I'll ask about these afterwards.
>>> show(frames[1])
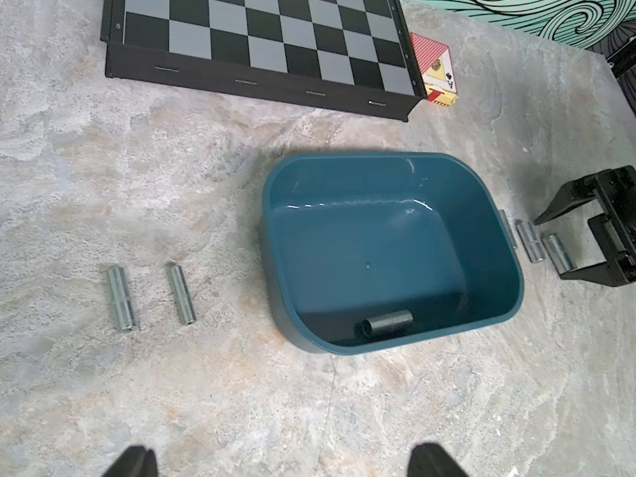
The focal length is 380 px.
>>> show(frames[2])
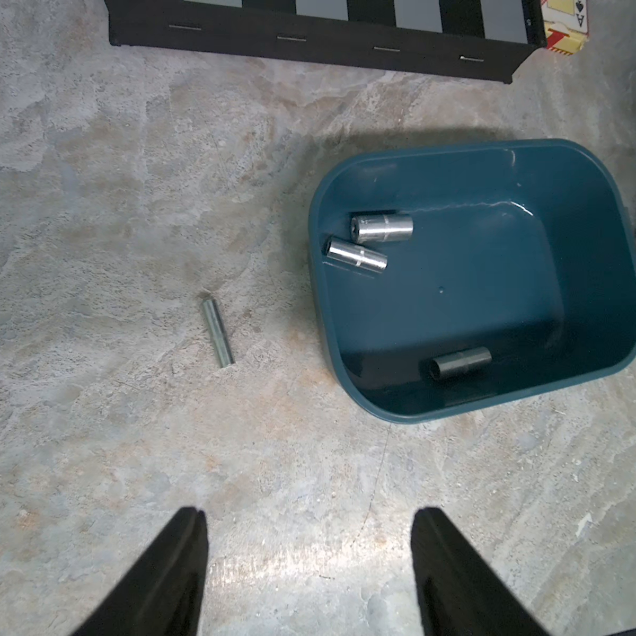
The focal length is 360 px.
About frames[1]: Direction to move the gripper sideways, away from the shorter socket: right.
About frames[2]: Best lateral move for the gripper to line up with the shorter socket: right.
